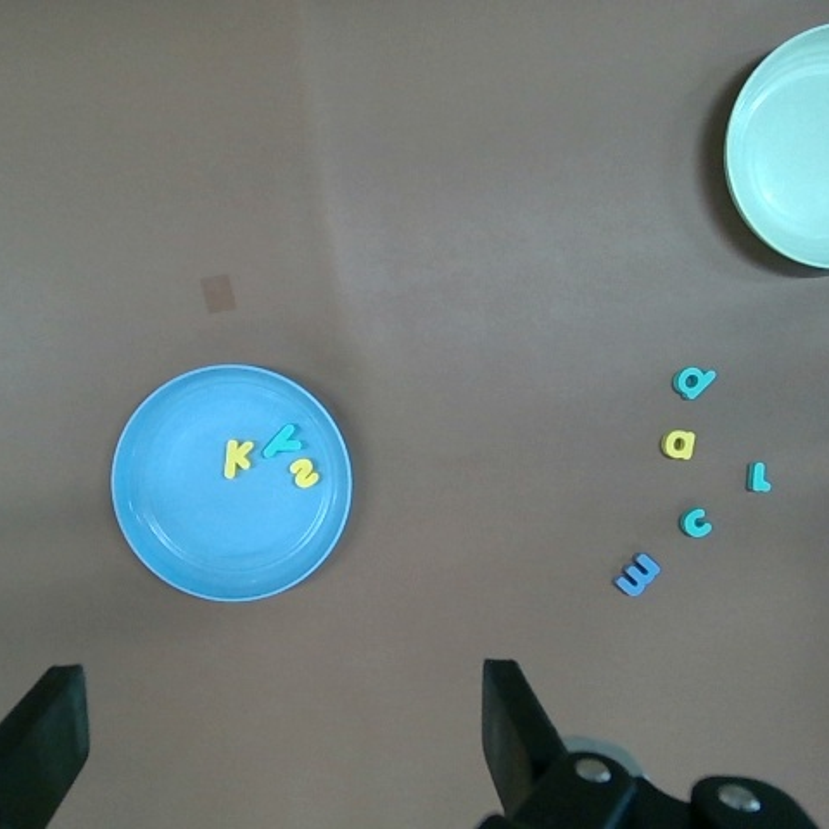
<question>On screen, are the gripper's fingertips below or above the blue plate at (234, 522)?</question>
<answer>below</answer>
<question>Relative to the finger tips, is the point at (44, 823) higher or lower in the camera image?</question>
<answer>lower</answer>
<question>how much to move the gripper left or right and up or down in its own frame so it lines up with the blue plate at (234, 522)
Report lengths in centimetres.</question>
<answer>7.3 cm to the left and 5.9 cm down</answer>
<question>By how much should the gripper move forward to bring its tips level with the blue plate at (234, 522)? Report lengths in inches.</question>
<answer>15.9 in</answer>
